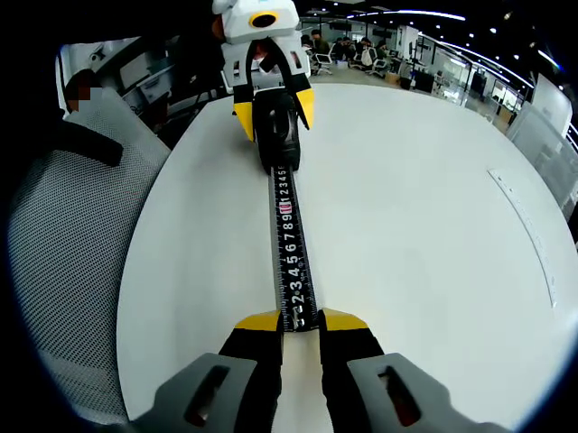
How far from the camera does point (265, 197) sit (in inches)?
7.61

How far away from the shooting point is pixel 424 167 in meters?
0.215

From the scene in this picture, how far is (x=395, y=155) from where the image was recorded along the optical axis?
0.755ft

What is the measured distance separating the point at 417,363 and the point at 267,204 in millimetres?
197

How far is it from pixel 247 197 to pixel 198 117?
1.124ft

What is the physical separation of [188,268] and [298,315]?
0.353 feet

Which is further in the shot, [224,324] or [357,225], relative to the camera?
[357,225]

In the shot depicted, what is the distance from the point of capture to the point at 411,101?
0.403 meters

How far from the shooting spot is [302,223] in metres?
0.172

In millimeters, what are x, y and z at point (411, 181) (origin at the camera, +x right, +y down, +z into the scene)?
(140, -49, 199)

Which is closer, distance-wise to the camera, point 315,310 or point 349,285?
point 315,310

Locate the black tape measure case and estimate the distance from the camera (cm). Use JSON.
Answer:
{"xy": [274, 130], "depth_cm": 17.2}

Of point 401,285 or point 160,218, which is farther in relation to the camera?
point 160,218

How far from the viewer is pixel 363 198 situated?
18.5cm

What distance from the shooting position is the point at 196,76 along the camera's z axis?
2.353ft

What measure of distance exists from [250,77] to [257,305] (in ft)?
0.761

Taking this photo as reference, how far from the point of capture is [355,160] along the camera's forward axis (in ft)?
0.734

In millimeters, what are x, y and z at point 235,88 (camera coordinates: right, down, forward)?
(-67, -147, 167)
